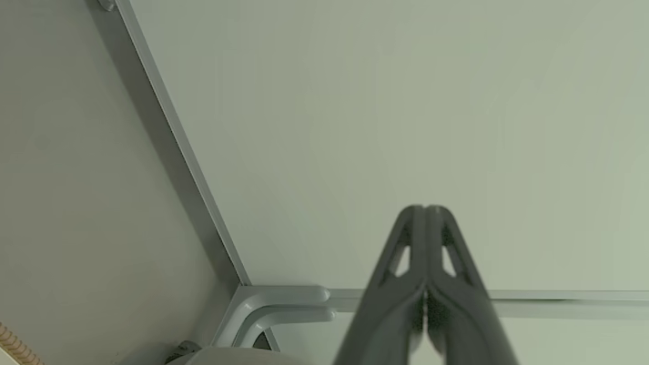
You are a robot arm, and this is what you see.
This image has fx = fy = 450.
Input: Guess how far the surface at (58, 359) is from the lens. (in m)
Output: 0.577
Input: Find the depth of the surface at (264, 238). (in m)
Output: 0.867
Input: Report the depth value at the surface at (181, 347). (in m)
Output: 0.782
Input: How far away does the surface at (135, 117) sit from the point where this was shot in m?
Output: 0.735
Input: Could you check if the surface at (2, 244) is closer to the camera than 1.3 m?
Output: Yes
Input: How far off is the surface at (119, 247) from whoever took this picture in m?
Output: 0.687
Input: Does the surface at (256, 336) lie beyond 1.8 m of the camera?
Output: No
